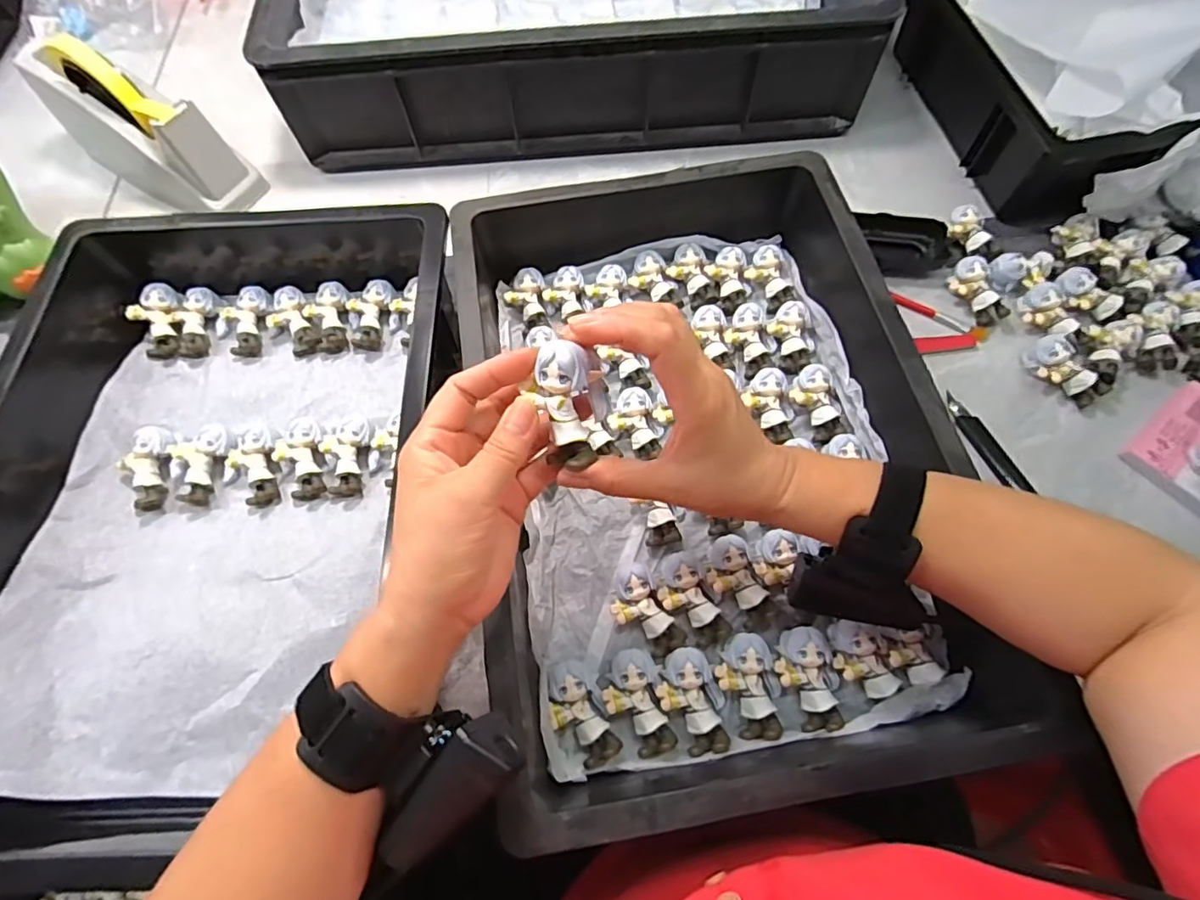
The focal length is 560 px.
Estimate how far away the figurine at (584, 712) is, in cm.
36.8
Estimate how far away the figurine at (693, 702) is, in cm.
37.0
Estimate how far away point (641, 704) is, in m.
0.358
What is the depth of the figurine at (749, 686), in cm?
37.1
